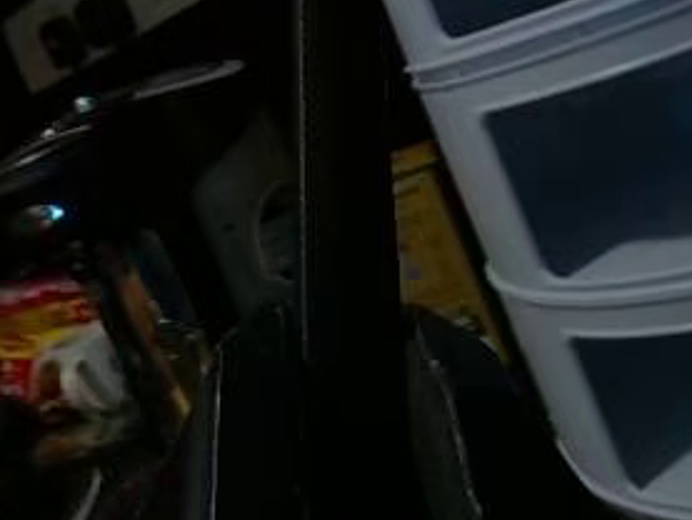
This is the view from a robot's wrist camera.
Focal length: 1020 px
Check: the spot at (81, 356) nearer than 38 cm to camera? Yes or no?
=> no
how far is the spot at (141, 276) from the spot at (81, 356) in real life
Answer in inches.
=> 12.0 in
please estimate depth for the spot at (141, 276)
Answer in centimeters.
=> 57.9 cm
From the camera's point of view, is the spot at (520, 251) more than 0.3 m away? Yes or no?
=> yes
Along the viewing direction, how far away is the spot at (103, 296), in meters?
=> 0.594 m
